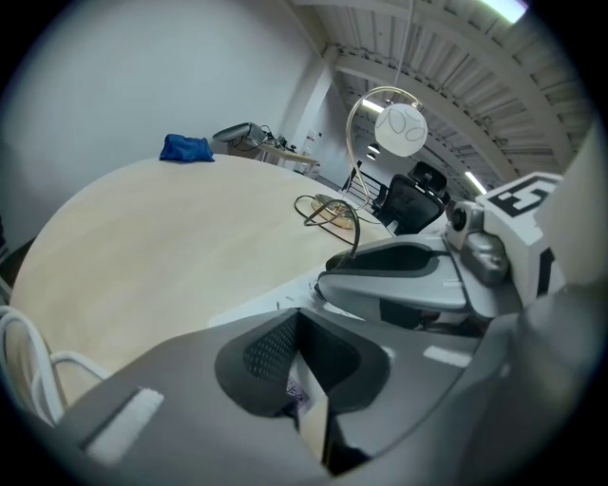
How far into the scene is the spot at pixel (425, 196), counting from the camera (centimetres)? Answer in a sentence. The scene depth at the spot at pixel (425, 196) is 83.7 centimeters.
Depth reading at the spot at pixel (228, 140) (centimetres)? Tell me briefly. The spot at pixel (228, 140) sits 120.1 centimeters from the camera.
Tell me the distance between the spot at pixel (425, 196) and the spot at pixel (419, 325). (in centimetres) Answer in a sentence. Taking depth into account, the spot at pixel (425, 196) and the spot at pixel (419, 325) are 119.5 centimeters apart.
